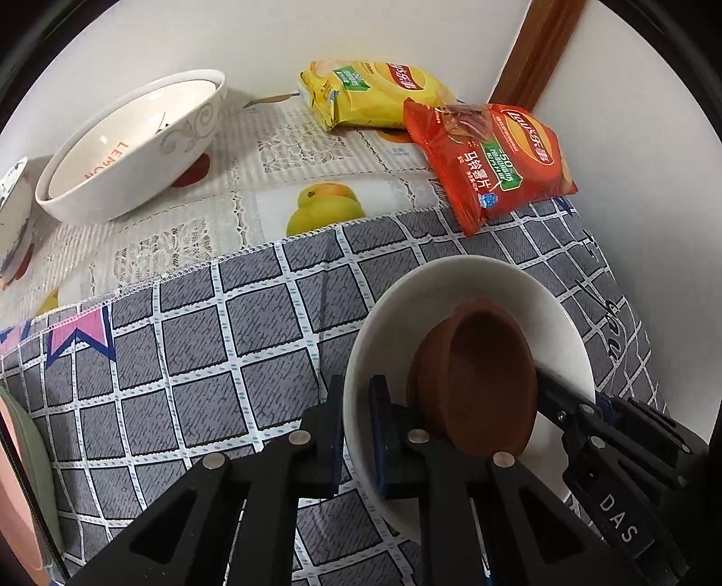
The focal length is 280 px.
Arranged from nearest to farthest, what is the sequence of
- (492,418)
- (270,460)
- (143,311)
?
(270,460) < (492,418) < (143,311)

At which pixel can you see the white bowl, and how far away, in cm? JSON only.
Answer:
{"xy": [487, 288], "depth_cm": 12.0}

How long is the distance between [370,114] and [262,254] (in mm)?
169

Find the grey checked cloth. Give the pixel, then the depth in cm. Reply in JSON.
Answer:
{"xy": [203, 351], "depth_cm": 13.3}

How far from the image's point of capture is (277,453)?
0.068 metres

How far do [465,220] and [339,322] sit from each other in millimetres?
110

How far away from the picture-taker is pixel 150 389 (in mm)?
120

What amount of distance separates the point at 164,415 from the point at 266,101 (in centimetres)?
33.2

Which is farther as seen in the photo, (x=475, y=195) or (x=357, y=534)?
(x=475, y=195)

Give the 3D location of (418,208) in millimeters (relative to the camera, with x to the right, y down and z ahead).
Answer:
(45, -78, 192)

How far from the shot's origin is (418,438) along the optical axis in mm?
76

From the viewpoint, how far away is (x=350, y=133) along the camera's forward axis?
0.750 ft

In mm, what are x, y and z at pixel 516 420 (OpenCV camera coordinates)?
(72, 48, 103)

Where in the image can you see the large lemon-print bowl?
[130, 149]

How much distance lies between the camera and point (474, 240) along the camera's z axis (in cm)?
19.3

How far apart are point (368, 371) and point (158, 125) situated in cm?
32.1

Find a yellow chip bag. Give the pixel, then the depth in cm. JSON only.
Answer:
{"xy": [375, 93], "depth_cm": 19.4}

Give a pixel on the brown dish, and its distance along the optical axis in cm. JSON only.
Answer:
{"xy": [487, 382], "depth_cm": 11.3}

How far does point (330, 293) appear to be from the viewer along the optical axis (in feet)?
0.512

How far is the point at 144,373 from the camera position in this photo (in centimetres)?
12.2

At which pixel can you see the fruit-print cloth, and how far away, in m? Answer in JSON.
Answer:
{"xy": [280, 180], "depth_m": 0.189}

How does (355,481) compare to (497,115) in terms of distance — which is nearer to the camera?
(355,481)

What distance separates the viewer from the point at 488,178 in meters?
0.164
